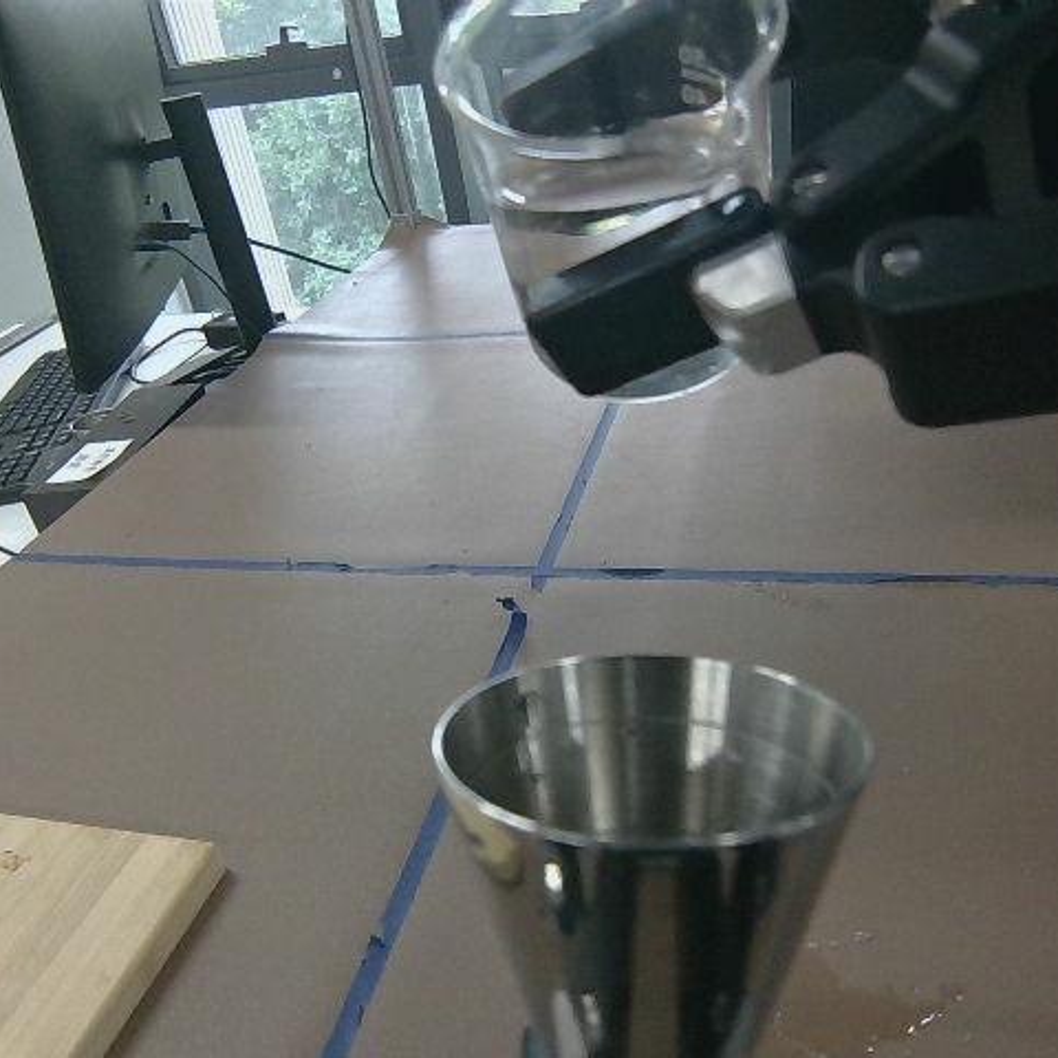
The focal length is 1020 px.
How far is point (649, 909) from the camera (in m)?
0.16
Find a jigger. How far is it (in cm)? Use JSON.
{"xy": [651, 849], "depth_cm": 15.9}
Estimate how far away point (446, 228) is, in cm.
137.3
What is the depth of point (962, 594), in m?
0.56
